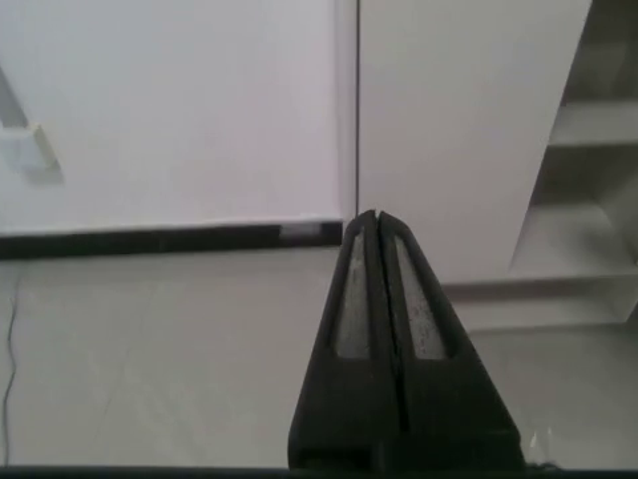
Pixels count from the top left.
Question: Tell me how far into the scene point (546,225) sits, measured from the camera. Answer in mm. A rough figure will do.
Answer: The camera is 572 mm from point (546,225).

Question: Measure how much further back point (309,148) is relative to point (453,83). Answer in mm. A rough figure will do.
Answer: Estimated 255 mm.

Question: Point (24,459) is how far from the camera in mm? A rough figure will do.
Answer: That's 512 mm.

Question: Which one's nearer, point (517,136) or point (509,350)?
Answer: Point (517,136) is nearer.

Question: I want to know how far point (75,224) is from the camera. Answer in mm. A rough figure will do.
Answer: Looks like 690 mm.

